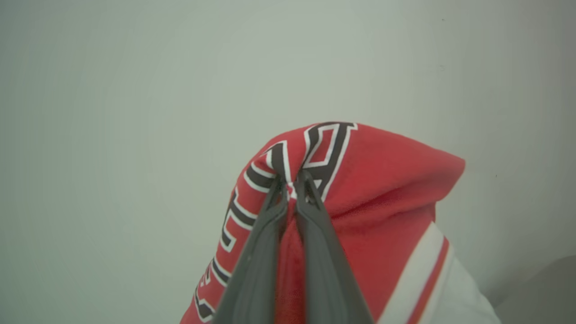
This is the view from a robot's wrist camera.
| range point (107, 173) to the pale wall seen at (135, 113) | 11 cm |
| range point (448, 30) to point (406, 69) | 17 cm |
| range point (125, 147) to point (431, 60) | 69 cm |
